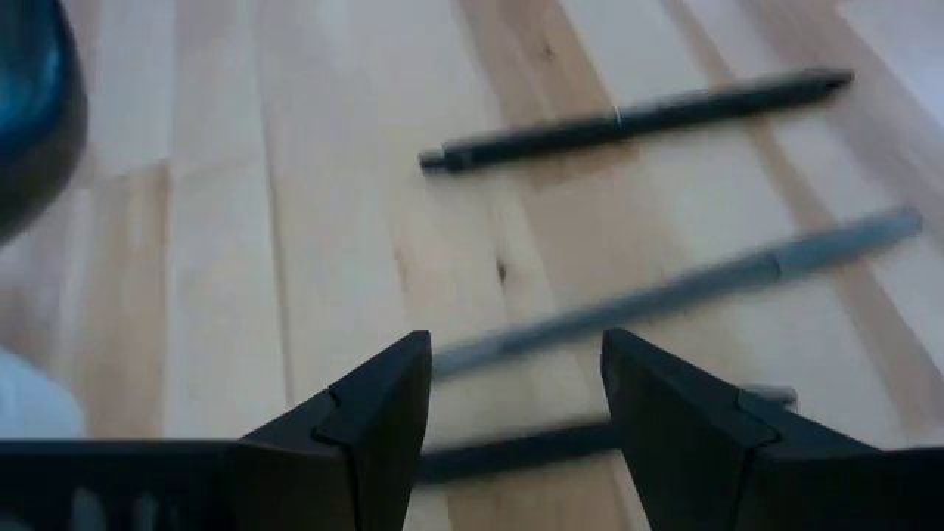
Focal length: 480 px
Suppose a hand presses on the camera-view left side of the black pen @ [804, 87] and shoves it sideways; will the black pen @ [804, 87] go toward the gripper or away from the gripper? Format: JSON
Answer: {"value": "away from the gripper"}
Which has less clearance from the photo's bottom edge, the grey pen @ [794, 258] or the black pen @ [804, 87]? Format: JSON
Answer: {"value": "the grey pen"}
